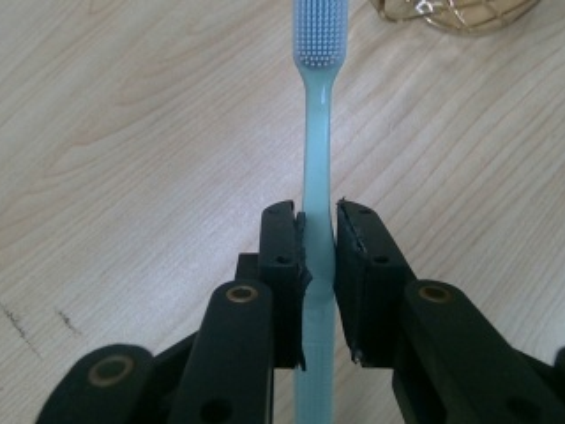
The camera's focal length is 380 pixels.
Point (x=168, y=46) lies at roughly 20.3 cm from the camera.
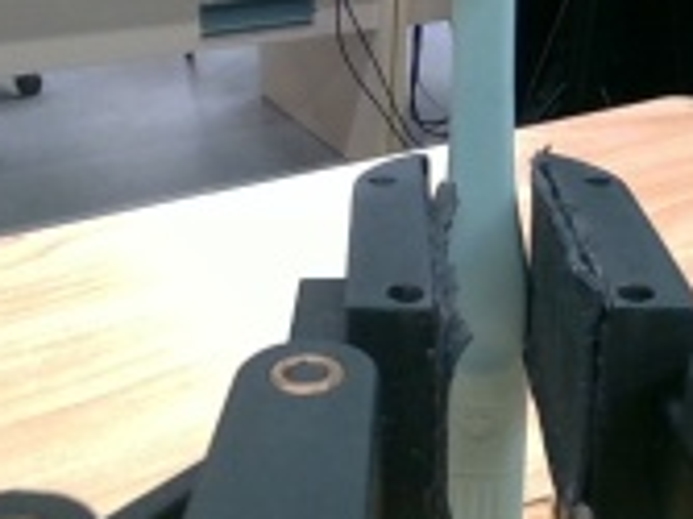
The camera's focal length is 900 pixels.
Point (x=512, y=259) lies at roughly 9.7 cm from the camera.
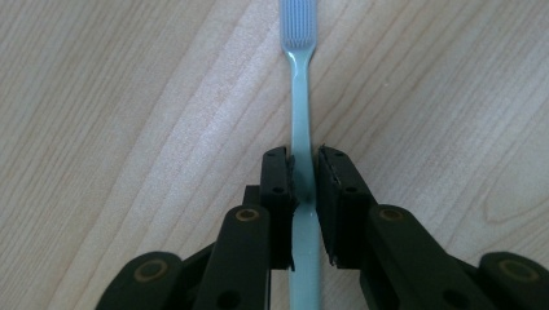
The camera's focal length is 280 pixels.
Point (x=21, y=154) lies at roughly 11.7 cm from the camera.
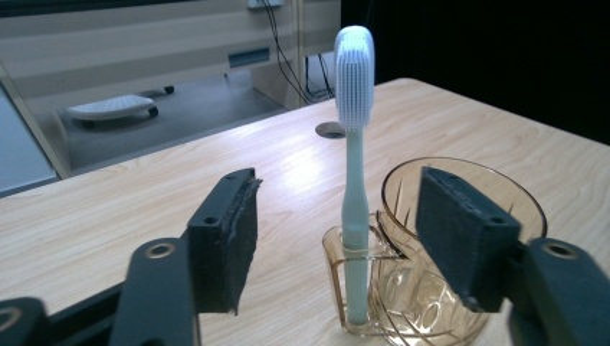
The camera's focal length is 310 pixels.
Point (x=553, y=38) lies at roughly 94.0 cm from the camera.
